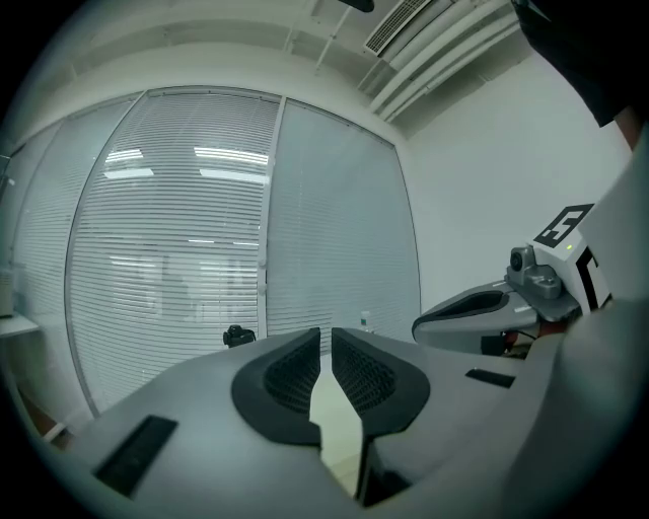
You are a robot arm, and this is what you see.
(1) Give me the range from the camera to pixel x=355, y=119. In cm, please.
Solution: 116.9
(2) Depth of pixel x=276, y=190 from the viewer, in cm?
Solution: 71.7
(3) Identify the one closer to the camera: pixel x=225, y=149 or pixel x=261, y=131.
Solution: pixel x=225, y=149
